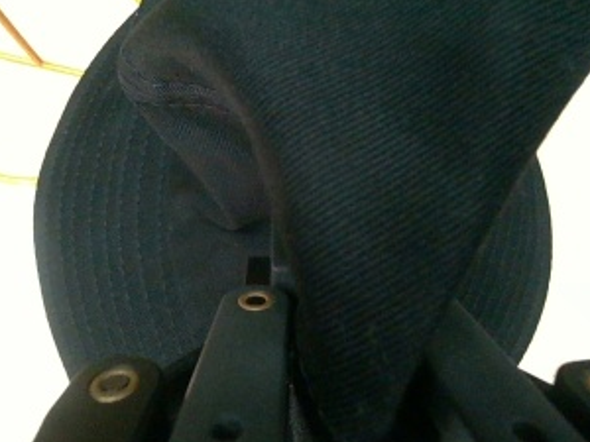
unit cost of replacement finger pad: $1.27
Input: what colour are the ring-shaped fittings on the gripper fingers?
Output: brassy gold
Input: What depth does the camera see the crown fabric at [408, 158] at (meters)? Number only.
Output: 0.070
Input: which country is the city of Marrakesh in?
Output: Marrakesh is in Morocco.
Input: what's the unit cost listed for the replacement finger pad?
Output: $1.27
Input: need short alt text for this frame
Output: A wrist camera view of gripper fingers at a dark fabric hat with a stitched brim.
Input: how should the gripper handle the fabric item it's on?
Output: Pinch a fold of the cloth gently and lift slowly so it doesn't slip or snag.
